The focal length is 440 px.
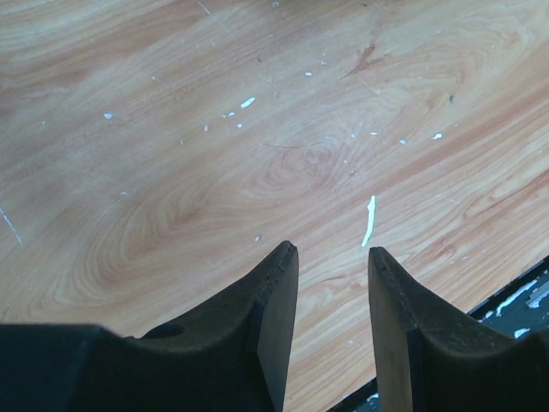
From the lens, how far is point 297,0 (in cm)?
23.4

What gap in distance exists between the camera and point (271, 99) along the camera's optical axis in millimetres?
244

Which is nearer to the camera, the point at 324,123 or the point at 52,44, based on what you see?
the point at 52,44

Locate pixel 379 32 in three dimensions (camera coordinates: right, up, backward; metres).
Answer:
(0.062, 0.103, -0.249)

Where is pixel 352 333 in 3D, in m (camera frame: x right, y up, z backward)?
(0.054, -0.088, -0.295)

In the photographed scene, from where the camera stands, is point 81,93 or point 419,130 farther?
point 419,130

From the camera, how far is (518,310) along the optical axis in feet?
1.084

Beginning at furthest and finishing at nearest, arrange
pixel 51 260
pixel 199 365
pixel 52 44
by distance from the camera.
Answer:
pixel 51 260 → pixel 52 44 → pixel 199 365

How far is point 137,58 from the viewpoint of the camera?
225mm

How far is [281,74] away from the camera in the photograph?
24.2cm

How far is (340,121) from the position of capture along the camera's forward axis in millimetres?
257

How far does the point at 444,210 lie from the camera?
289 millimetres

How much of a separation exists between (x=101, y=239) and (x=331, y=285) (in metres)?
0.138

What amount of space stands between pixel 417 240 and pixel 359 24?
0.476 ft

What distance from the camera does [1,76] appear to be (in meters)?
0.214

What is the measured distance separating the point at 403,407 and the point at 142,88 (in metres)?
0.203

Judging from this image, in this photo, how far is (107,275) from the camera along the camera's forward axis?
0.248 metres

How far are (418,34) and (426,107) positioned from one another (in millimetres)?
45

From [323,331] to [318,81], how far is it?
16.1 cm

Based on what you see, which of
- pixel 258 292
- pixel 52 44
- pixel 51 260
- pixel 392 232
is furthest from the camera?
pixel 392 232

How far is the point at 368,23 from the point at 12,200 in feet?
0.686

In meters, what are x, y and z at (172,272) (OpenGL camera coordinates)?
(-0.056, -0.037, -0.256)
